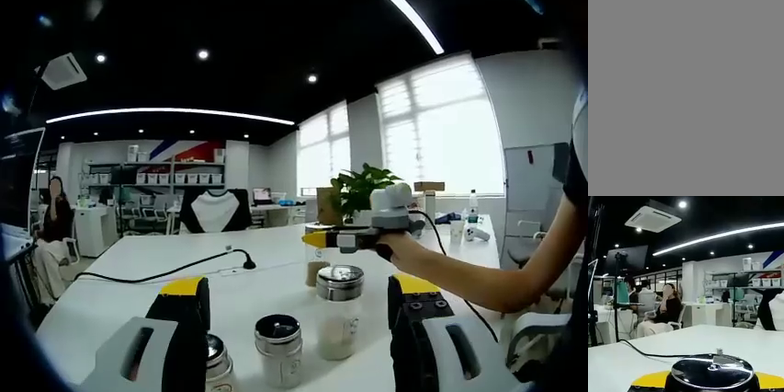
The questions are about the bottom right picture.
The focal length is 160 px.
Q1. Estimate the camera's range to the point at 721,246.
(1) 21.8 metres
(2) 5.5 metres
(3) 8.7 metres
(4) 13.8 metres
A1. 2

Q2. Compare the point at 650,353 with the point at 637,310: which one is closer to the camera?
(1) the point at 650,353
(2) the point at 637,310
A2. 1

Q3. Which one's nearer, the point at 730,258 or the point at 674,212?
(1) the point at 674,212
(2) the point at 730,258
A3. 1

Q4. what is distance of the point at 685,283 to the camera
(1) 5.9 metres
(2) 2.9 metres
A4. 1

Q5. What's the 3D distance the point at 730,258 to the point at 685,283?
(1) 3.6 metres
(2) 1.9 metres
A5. 2

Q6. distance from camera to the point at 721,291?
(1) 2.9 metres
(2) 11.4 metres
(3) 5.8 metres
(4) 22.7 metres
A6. 3

